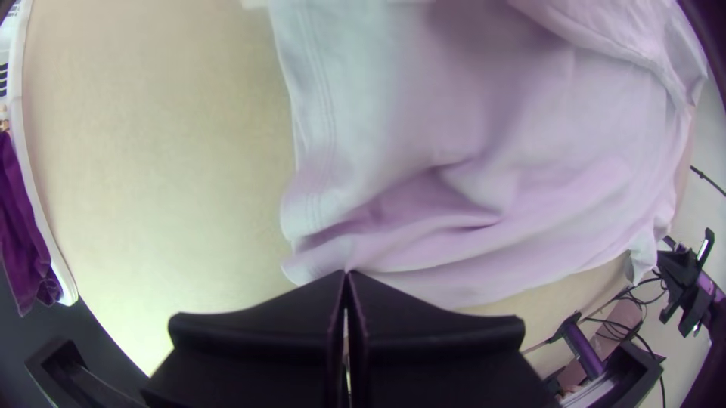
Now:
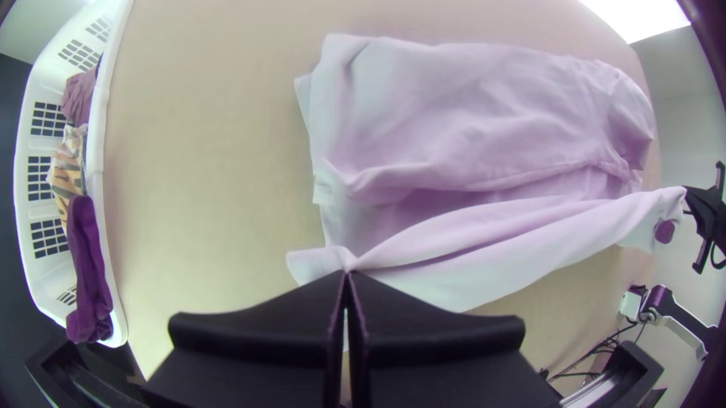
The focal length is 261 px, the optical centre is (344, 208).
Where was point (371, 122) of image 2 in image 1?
out of view
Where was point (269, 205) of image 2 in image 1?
[185, 48]
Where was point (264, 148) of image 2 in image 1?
out of view
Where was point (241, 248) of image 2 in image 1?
[150, 131]
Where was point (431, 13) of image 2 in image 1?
out of view
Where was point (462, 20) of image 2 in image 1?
out of view
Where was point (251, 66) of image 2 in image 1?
out of view
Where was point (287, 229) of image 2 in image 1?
[215, 81]
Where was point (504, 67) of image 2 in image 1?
out of view
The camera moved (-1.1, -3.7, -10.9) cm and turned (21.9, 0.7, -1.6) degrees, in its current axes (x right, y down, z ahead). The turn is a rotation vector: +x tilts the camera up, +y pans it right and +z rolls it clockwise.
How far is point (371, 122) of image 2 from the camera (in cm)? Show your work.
Same point in image 1: out of view, so can't triangulate
Depth by eye: about 21.0 cm
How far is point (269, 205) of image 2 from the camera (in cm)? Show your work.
Same point in image 1: (185, 48)
Lens distortion: too large to triangulate
Depth by eye: about 22.2 cm
